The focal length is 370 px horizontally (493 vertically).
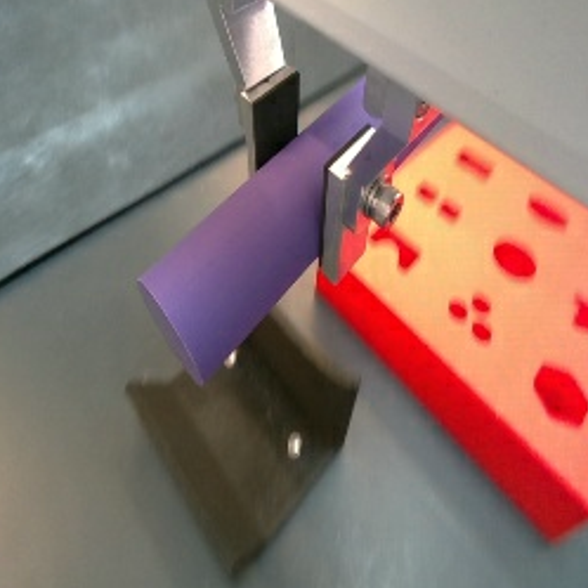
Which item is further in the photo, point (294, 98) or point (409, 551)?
point (409, 551)

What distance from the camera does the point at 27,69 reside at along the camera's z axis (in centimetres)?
34.9

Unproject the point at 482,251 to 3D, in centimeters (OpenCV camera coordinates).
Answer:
(16.2, -2.7, 31.6)

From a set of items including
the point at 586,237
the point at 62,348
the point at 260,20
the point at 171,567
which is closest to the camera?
the point at 260,20

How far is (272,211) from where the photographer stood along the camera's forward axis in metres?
0.127

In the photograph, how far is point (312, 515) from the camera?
255 millimetres

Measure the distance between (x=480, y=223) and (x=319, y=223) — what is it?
255mm

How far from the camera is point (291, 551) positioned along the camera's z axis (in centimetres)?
24.3

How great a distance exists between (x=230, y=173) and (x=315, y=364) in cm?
25.1

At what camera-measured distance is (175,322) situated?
0.109 meters

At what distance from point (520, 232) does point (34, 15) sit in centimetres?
48.7

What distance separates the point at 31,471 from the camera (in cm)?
25.9

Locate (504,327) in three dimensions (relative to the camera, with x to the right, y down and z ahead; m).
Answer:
(0.158, 0.019, 0.278)

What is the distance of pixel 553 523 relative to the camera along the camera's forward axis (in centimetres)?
24.3

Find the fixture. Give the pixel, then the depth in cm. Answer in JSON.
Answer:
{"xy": [239, 454], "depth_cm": 26.6}

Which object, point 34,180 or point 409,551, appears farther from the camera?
point 34,180

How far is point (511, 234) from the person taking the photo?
0.329 meters

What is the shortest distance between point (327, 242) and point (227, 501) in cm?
16.6
